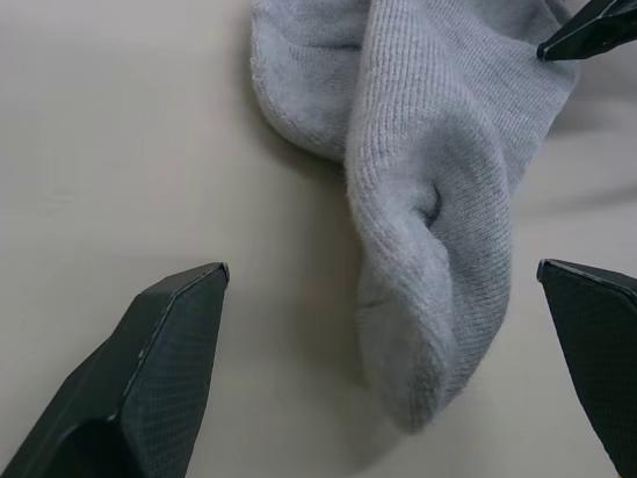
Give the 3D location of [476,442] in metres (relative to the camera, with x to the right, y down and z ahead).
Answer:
(0.036, 0.047, 0.103)

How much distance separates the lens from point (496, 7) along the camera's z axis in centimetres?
16.9

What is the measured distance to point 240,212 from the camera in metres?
0.110

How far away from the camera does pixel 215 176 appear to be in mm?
112

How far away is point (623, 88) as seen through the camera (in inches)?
7.77

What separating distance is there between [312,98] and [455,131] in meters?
0.043

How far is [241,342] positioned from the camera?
0.324 feet

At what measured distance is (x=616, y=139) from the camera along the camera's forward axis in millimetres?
180

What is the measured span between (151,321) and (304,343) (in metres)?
0.042

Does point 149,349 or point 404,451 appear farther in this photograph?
point 404,451

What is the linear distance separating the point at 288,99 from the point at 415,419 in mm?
84

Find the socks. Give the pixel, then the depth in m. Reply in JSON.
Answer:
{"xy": [439, 136], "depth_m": 0.098}

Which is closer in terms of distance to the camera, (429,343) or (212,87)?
(429,343)

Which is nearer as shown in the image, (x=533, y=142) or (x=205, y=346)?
(x=205, y=346)

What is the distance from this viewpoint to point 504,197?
10.1 cm

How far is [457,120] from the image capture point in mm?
98

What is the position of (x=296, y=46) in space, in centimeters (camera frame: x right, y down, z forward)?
(-0.6, -5.5, 13.0)

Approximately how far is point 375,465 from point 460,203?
0.060 meters
